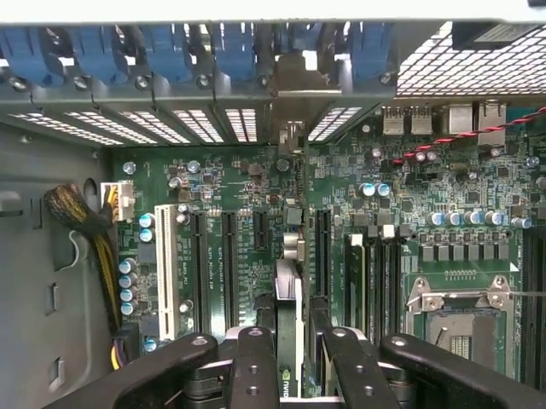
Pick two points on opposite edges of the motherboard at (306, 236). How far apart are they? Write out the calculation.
True size ~ 27.6 cm
Edges: (118, 224), (523, 251)
Size in pixels = sqrt((523 - 118)**2 + (251 - 224)**2) = 406 px
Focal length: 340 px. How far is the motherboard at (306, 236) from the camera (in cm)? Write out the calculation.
Distance from the camera = focal length * true size / size in pixels = 340 * 27.6 / 406 = 23.1 cm
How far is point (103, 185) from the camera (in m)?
0.196
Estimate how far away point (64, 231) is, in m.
0.173
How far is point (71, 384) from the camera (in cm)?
17.8
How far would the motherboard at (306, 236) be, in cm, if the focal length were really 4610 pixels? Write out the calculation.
Distance from the camera = focal length * true size / size in pixels = 4610 * 27.6 / 406 = 313.4 cm
